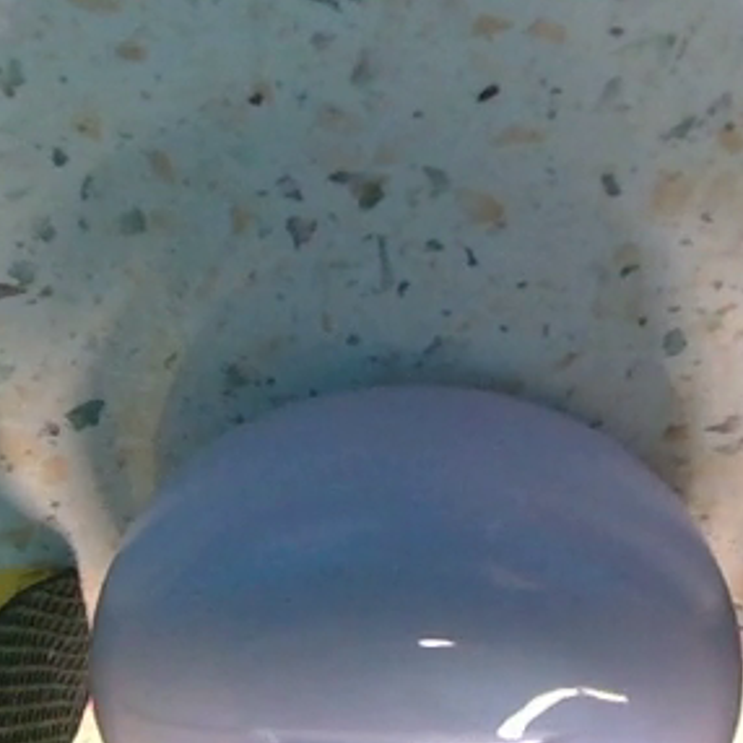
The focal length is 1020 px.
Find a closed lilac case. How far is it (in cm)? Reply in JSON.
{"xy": [414, 583], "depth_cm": 7.1}
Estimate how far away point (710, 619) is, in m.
0.08
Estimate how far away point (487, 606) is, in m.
0.07
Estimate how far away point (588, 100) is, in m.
0.07
